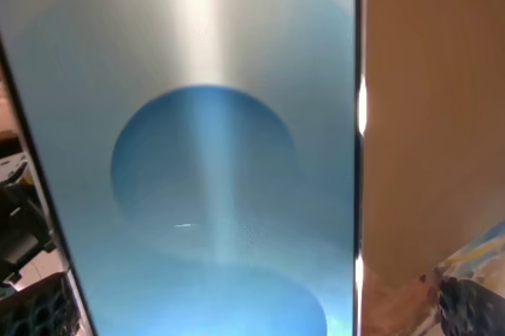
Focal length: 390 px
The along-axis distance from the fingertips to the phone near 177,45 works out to 0.8 centimeters.
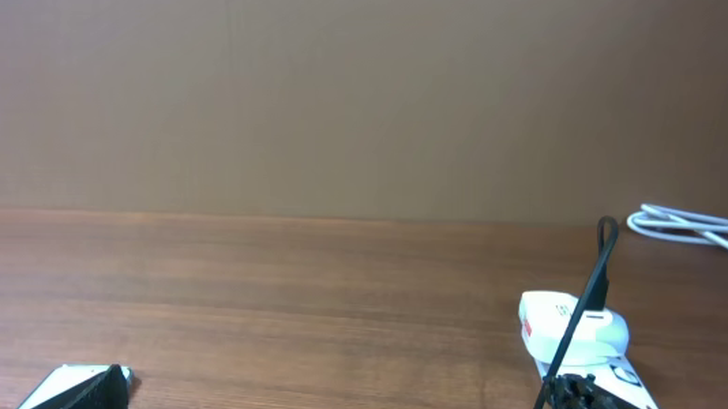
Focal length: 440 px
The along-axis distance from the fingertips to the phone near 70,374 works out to 20.1 centimeters.
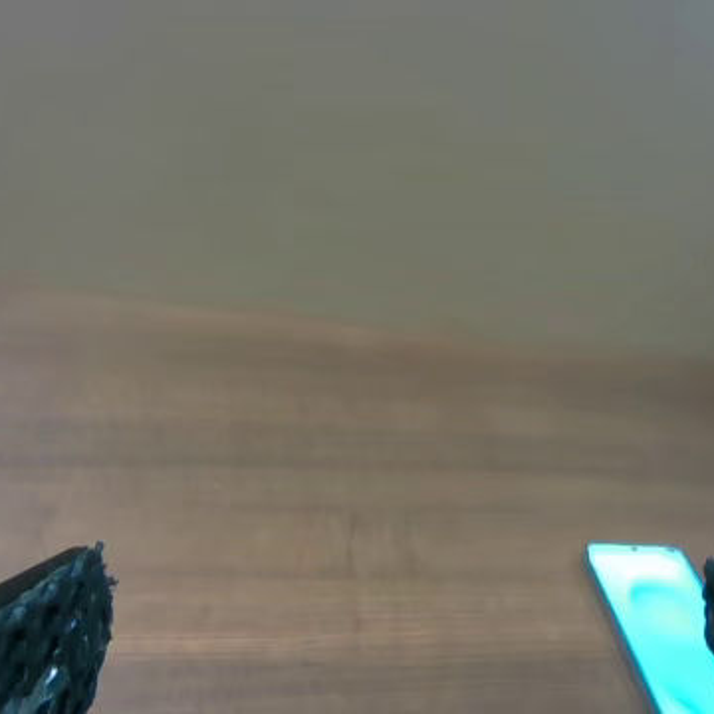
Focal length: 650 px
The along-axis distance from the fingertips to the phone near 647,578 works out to 22.1 centimeters.
